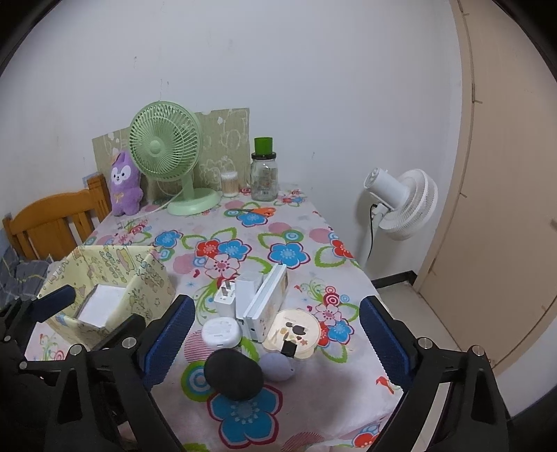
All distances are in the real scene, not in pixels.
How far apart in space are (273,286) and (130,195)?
1.907 ft

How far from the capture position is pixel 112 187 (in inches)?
21.38

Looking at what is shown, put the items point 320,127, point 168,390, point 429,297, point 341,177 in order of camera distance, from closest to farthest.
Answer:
point 168,390, point 320,127, point 341,177, point 429,297

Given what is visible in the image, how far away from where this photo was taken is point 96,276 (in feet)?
0.970

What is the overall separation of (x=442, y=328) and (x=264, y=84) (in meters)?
1.549

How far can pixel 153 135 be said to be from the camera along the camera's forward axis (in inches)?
15.94

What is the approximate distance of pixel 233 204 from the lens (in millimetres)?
619

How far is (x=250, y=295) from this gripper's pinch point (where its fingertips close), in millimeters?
145

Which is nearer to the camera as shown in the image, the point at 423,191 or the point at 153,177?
the point at 153,177

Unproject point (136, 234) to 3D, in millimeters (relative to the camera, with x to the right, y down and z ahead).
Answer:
(-378, -11, 489)

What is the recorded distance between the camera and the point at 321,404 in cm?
18.2

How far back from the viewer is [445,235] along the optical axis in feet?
3.102

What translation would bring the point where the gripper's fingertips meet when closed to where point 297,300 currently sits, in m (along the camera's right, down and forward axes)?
(0.031, 0.060, 0.191)

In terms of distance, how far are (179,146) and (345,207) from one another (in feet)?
2.248

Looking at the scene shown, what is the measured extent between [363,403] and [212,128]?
0.768 metres

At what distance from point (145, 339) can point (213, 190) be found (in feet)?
2.145

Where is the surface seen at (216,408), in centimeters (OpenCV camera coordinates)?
(-6.7, 19.1, 17.7)

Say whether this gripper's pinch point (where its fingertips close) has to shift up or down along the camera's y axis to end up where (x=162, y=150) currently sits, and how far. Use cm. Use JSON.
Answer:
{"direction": "up", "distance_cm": 24.5}

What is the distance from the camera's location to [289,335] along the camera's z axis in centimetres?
26.0

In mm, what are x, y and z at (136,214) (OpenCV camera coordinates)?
(-461, -80, 593)

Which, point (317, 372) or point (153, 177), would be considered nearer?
point (317, 372)

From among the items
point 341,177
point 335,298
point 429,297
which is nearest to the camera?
point 335,298

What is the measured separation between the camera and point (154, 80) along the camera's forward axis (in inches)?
18.44

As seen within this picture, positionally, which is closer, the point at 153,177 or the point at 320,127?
the point at 153,177

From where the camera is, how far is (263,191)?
608 mm

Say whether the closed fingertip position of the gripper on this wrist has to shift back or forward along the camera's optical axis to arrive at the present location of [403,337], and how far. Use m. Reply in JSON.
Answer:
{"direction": "back", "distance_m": 0.060}

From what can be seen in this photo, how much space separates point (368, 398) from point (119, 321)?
0.294 metres
